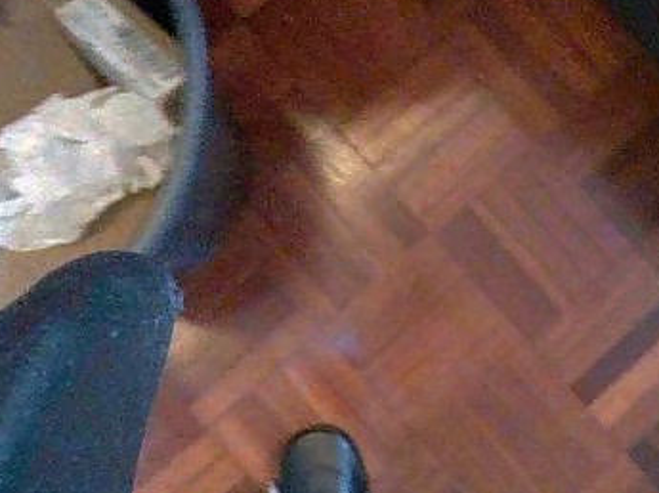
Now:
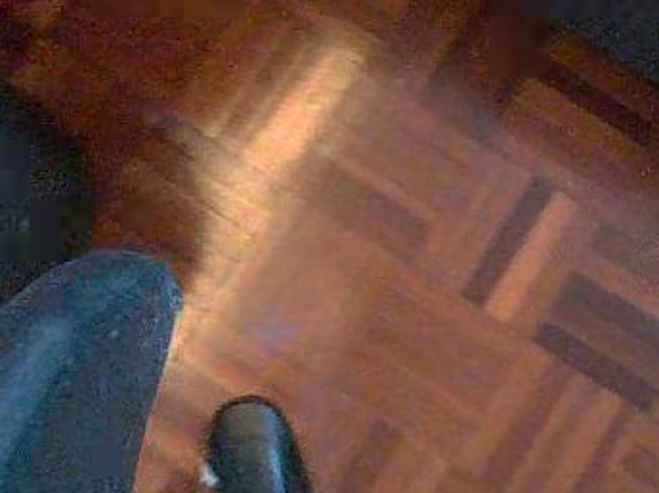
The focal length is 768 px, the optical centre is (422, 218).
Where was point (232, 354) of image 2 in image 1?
[330, 380]
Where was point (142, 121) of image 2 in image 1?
[309, 130]
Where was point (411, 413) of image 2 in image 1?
[488, 489]
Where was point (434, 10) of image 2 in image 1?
[621, 101]
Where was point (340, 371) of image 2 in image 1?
[431, 427]
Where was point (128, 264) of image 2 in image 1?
on the gripper
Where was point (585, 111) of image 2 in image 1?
out of view
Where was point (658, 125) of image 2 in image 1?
out of view
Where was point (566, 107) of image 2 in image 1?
out of view
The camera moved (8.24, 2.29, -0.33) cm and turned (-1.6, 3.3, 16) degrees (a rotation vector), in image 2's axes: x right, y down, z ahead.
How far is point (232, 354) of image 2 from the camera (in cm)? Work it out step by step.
In image 1: (330, 380)
Lens distortion: small
Without the rotation = (330, 380) rotated by (1.6, -3.3, -16) degrees = (332, 384)
Parallax in x = 332 - 232 = 100 px
Pixels from centre = 332 - 422 = -90 px
Depth = (focal length * move right - pixels from centre * move ahead) / parallax = (768 * 8.24 - (-90) * (-0.33)) / 100 = (6328.32 - 29.7) / 100 = 6298.62 / 100 = 63.0 cm
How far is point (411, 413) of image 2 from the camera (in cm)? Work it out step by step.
In image 1: (488, 489)
Lens distortion: small
Without the rotation = (488, 489) rotated by (1.6, -3.3, -16) degrees = (512, 442)
Parallax in x = 512 - 411 = 101 px
Pixels from centre = 512 - 422 = 90 px
Depth = (focal length * move right - pixels from centre * move ahead) / parallax = (768 * 8.24 - 90 * (-0.33)) / 101 = (6328.32 - (-29.7)) / 101 = 6358.02 / 101 = 63.0 cm
